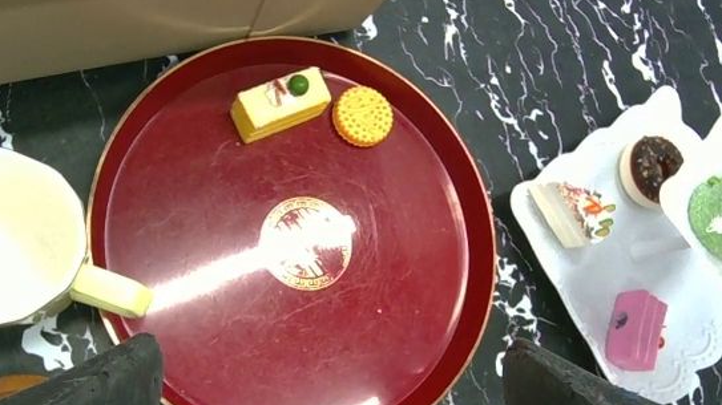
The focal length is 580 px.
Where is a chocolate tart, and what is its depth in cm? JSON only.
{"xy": [653, 163], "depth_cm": 53.6}
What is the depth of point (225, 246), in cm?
40.8
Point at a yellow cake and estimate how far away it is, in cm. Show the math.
Pixel: (281, 101)
Endpoints: (235, 122), (326, 85)
Size in the image = √((326 − 235)² + (122 − 85)²) = 98 px
Actual size ≈ 7.0 cm
Depth = focal length × actual size ÷ size in the image = 580 × 7.0 ÷ 98 = 41.4 cm
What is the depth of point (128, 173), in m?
0.390
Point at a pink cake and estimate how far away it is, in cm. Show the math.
Pixel: (637, 329)
Endpoints: (627, 371), (647, 289)
Size in the image = √((647 − 627)² + (371 − 289)²) = 84 px
Actual size ≈ 7.4 cm
Depth = focal length × actual size ÷ size in the image = 580 × 7.4 ÷ 84 = 51.1 cm
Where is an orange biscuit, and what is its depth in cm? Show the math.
Pixel: (363, 116)
Endpoints: (340, 95), (384, 139)
Size in the image = √((384 − 340)² + (139 − 95)²) = 62 px
Actual size ≈ 4.8 cm
Depth = focal length × actual size ÷ size in the image = 580 × 4.8 ÷ 62 = 44.9 cm
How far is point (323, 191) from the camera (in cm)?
43.9
